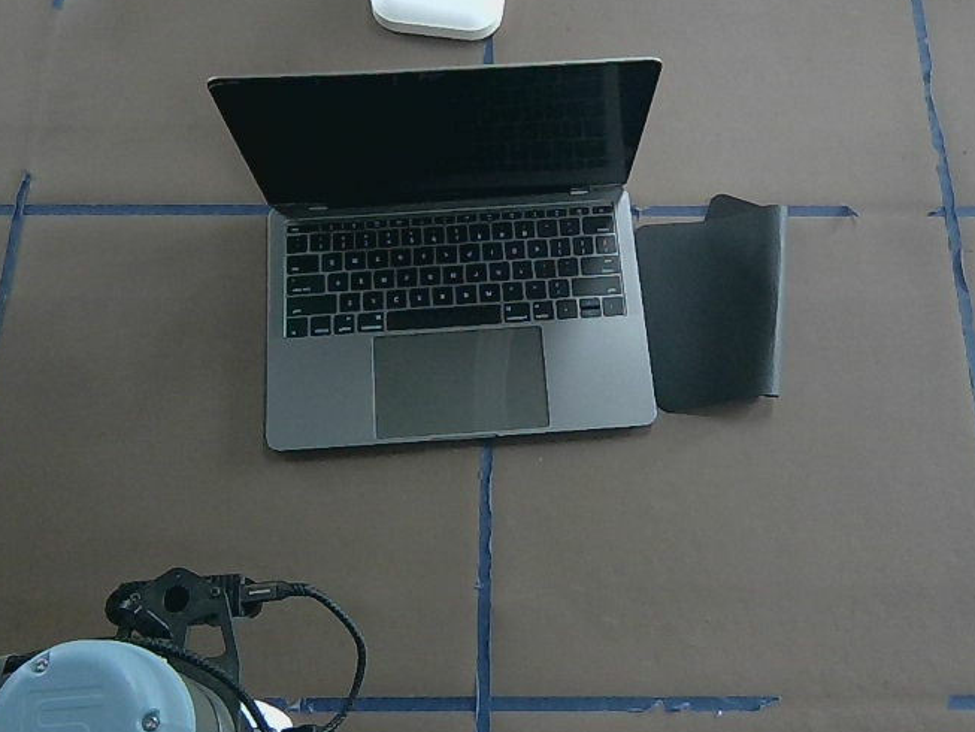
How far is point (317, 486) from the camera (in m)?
0.813
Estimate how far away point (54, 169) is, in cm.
90.1
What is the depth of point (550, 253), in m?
0.873
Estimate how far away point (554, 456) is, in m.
0.824
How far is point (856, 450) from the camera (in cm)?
82.6
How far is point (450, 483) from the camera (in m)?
0.816
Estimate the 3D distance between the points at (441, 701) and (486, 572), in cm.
9.7
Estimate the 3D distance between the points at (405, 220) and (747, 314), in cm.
29.5
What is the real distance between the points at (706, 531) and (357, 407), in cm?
28.7
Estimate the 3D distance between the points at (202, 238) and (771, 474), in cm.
50.9
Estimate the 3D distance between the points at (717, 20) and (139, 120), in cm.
53.4
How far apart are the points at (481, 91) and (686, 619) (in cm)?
47.2
